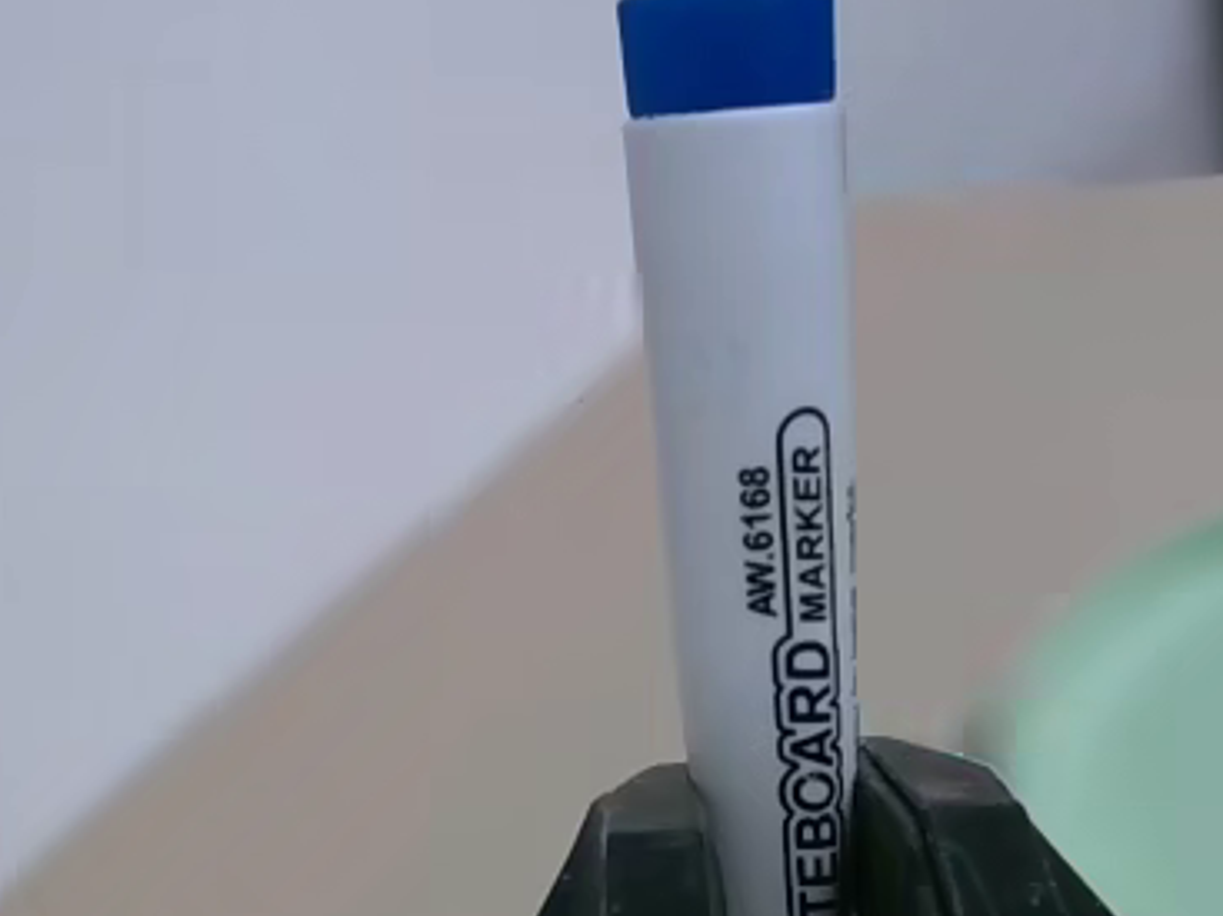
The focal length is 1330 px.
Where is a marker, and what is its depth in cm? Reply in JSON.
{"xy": [734, 121], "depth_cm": 7.8}
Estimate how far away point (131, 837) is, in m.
0.51
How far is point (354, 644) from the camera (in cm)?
57.2
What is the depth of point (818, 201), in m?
0.08
